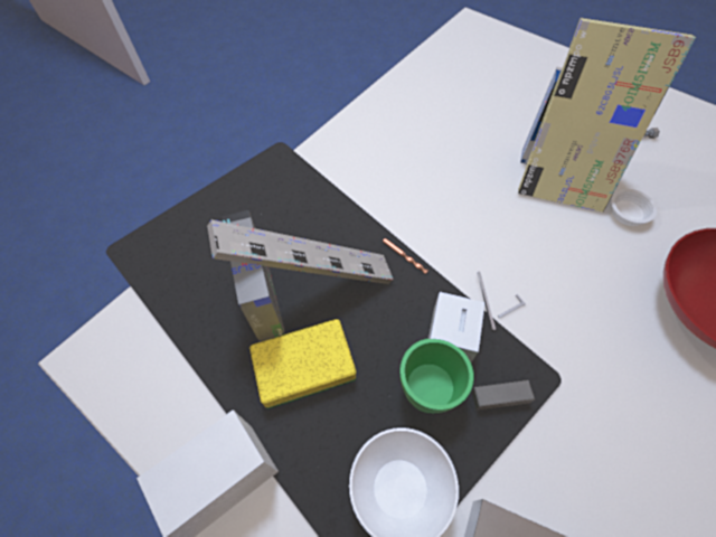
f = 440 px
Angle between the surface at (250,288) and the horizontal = 0 deg
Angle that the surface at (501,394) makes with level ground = 0 deg
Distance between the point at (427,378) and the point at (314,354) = 13.4 centimetres
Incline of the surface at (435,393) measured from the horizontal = 0 deg
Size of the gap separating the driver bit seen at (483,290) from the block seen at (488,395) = 6.9 centimetres
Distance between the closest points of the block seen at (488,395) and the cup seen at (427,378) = 1.4 centimetres
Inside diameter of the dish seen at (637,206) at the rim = 5.2 centimetres
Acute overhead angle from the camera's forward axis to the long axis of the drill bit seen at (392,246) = 46 deg
